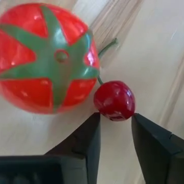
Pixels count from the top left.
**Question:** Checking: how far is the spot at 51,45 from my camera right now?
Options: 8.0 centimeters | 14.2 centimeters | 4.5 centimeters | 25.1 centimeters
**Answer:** 8.0 centimeters

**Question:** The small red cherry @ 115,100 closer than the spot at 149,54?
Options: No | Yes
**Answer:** Yes

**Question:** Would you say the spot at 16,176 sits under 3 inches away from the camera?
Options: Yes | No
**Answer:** Yes

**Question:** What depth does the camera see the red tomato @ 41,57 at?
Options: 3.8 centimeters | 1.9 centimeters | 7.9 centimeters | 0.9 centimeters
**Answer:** 7.9 centimeters

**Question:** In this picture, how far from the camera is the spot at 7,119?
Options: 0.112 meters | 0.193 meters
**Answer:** 0.112 meters

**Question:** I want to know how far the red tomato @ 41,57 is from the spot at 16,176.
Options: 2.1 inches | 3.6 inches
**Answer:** 2.1 inches

